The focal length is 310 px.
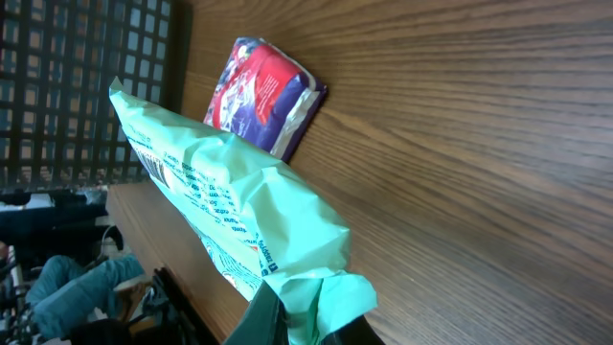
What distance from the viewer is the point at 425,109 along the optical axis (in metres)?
0.267

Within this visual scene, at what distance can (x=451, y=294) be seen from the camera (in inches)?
9.65

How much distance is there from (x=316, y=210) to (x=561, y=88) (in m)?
0.218

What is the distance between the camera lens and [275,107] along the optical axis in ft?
1.043

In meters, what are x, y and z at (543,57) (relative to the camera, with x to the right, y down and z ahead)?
(0.167, -0.079, 0.214)

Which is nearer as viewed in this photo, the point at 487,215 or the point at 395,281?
the point at 487,215

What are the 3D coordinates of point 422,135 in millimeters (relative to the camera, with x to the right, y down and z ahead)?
(103, -31, 268)

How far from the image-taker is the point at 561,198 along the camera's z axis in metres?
0.203

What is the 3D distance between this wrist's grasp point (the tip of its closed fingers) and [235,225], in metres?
0.028

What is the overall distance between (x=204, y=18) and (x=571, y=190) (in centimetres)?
55.7

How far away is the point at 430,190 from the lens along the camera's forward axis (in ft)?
0.855

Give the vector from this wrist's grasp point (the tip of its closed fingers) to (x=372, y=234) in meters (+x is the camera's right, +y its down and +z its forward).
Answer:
(0.065, 0.025, 0.201)

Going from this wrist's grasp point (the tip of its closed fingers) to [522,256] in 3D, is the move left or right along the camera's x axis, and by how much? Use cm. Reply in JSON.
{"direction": "right", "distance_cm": 15.3}

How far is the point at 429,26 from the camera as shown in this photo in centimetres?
26.9

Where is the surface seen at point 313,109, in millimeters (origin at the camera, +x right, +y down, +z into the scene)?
(11, -66, 338)

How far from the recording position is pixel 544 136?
211mm

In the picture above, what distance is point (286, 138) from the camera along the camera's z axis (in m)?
0.341

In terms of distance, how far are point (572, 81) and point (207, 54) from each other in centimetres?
48.7

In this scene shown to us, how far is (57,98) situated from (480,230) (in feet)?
1.761

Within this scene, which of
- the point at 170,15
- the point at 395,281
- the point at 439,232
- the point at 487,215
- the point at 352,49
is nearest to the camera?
the point at 487,215

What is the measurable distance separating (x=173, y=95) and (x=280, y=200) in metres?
0.546

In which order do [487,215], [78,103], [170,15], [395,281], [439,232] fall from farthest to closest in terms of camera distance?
[170,15] > [78,103] > [395,281] > [439,232] > [487,215]

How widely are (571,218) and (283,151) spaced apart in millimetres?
253

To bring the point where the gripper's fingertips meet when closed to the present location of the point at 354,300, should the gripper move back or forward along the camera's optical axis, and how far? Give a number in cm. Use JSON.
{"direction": "back", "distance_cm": 2.6}

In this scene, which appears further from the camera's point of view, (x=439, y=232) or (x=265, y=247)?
(x=439, y=232)

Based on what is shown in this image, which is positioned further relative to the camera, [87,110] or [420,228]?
[87,110]

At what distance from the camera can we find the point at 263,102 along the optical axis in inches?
12.52
